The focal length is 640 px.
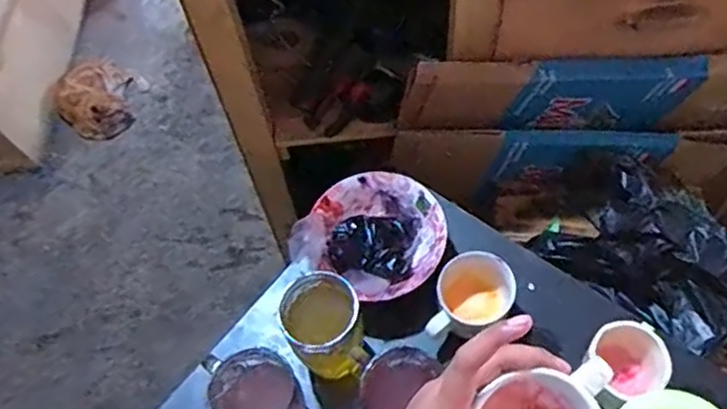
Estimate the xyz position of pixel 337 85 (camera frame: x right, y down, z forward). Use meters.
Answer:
(-0.035, -0.170, 0.920)

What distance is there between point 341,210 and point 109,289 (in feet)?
3.822

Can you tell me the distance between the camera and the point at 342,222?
0.749m

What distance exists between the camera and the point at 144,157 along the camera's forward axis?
1871mm

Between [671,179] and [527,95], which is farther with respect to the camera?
[671,179]

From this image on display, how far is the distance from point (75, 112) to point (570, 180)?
1599 millimetres

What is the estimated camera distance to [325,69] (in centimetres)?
94.8

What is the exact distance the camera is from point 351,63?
3.034ft

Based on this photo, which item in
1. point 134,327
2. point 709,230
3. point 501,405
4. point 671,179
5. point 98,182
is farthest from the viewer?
point 98,182

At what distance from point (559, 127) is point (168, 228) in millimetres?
1184

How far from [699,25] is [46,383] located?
1564 millimetres

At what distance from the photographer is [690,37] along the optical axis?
75.1cm

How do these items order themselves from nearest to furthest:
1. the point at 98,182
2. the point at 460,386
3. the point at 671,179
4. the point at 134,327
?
the point at 460,386, the point at 671,179, the point at 134,327, the point at 98,182

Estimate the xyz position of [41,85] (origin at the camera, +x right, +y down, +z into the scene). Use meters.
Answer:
(-0.916, -0.346, 1.948)

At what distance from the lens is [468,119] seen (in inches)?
32.30

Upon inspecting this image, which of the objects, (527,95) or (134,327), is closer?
(527,95)

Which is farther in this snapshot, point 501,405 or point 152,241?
point 152,241

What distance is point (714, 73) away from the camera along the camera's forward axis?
0.780 metres

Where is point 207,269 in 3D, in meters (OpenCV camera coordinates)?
(-0.372, 0.157, 1.625)

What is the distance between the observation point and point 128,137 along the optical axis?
1.883m

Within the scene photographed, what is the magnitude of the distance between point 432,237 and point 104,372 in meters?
1.132

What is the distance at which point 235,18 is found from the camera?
71.1cm

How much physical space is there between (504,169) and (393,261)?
10.21 inches
